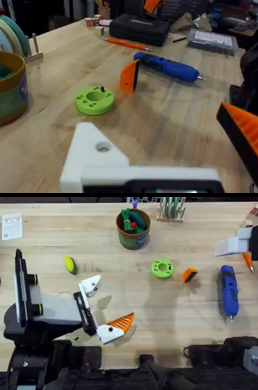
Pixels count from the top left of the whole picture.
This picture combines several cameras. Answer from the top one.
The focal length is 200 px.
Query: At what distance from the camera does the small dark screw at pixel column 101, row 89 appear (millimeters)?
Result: 453 mm
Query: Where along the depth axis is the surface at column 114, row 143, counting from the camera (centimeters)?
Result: 35.8 cm
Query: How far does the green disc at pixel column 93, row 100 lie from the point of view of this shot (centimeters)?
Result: 45.5 cm
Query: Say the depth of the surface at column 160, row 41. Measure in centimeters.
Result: 76.4 cm
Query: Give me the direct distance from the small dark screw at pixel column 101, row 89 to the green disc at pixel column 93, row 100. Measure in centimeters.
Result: 3.2 cm
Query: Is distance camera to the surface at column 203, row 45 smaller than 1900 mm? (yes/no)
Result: yes
